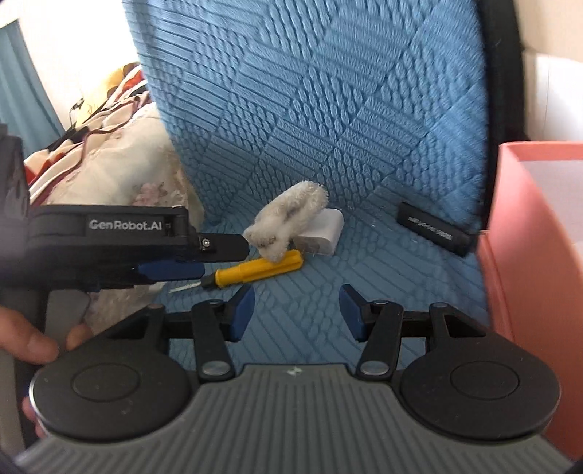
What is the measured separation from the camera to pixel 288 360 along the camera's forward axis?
203 millimetres

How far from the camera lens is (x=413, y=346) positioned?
0.541 feet

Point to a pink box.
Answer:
[539,263]

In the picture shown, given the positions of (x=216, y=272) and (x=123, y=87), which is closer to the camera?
(x=216, y=272)

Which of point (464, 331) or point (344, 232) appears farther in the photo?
point (344, 232)

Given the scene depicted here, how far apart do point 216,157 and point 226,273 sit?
142mm

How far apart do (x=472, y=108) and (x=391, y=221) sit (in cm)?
14.6

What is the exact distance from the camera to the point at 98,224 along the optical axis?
4.34 inches

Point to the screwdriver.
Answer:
[255, 274]

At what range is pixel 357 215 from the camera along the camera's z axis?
0.962ft

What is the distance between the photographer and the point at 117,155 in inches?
11.59

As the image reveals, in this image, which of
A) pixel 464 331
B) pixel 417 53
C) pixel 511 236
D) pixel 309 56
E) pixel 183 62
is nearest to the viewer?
pixel 464 331

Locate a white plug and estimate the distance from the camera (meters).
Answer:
[323,232], 0.269 meters

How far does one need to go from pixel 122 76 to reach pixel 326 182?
1515 millimetres

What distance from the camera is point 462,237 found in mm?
219

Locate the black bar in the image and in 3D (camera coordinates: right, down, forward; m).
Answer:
(432, 228), at (0.134, 0.006, 0.242)

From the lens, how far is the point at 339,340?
20.5cm

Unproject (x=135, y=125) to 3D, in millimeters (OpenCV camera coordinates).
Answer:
(-245, -147, 341)

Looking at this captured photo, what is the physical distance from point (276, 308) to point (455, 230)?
7.35 inches

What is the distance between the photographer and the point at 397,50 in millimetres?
172

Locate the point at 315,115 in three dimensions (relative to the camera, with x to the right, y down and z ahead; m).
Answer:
(0.018, -0.102, 0.244)
